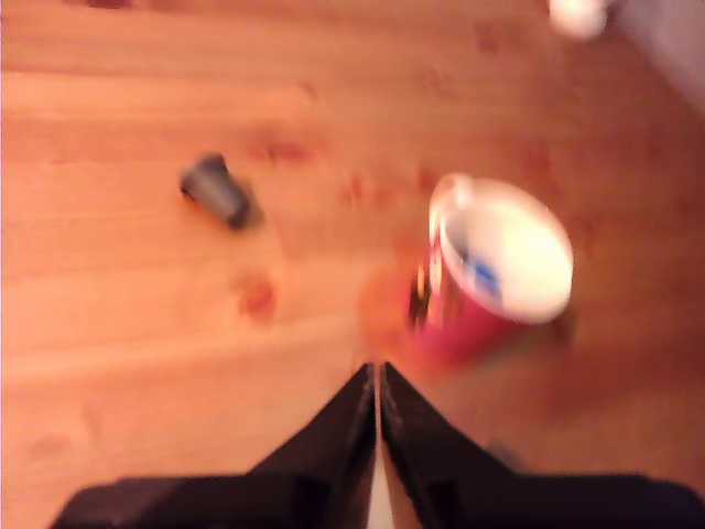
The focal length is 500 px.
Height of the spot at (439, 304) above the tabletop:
4 cm
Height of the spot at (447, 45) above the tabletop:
0 cm
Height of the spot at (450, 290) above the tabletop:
6 cm
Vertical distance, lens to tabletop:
27 cm
